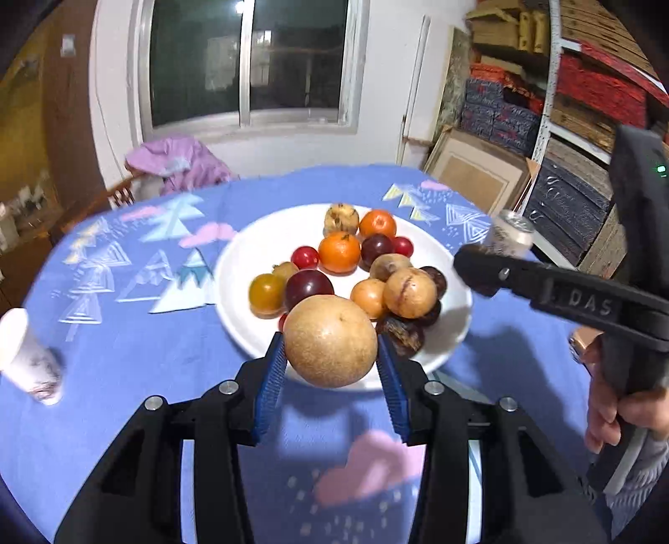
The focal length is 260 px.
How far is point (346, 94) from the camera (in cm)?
115.5
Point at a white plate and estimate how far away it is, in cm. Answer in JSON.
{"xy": [268, 242], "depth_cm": 29.7}
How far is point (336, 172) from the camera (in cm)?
52.8
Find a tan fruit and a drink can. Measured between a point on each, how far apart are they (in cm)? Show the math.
Tan fruit: pixel (330, 337), depth ≈ 10.9 cm
Drink can: pixel (509, 237), depth ≈ 25.8 cm
Difference in the image plane ≈ 23.2 cm
Depth difference = 25.8 - 10.9 = 14.9 cm
Distance = sqrt(difference in the image plane^2 + depth difference^2) = sqrt(23.2^2 + 14.9^2) = 27.6 cm
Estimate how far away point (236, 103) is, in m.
1.044
